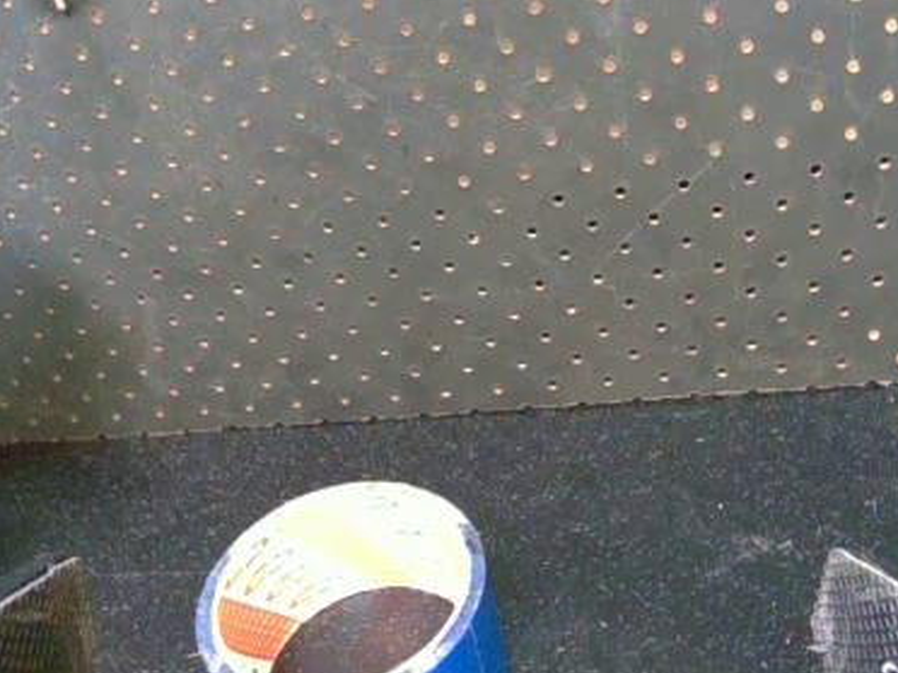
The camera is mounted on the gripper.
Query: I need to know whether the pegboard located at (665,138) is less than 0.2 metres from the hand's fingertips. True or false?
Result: False
